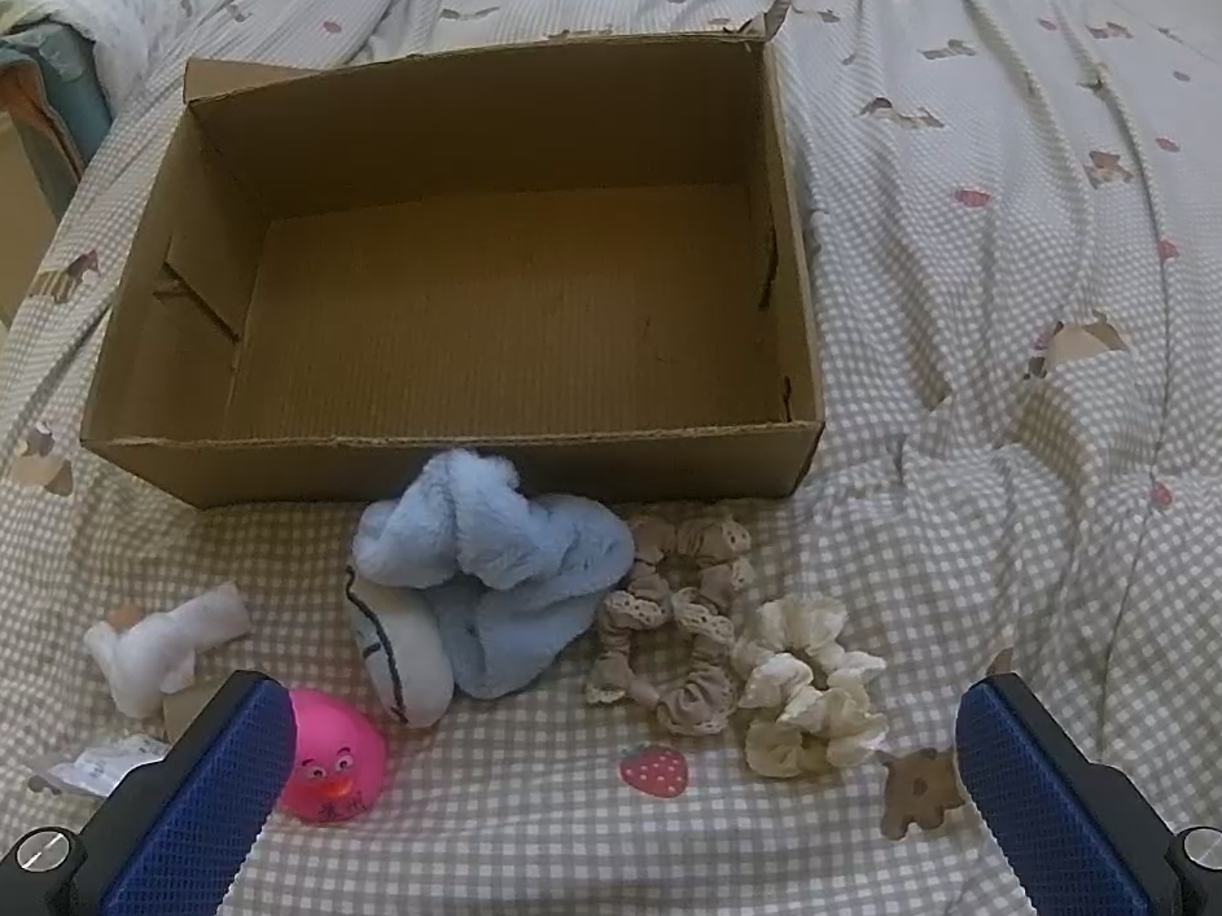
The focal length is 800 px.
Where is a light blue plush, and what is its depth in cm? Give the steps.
Position in the image: (511, 572)
Opposite edges: (423, 469), (572, 640)
Size in pixels = sqrt((572 - 423)^2 + (640 - 469)^2) = 227 px
True size ≈ 7.6 cm
Depth = focal length * true size / size in pixels = 800 * 7.6 / 227 = 26.8 cm
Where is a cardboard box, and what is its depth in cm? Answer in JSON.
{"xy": [541, 255], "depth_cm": 39.5}
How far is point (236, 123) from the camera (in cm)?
34.0
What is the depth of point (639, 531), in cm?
28.3
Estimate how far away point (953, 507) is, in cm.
29.4
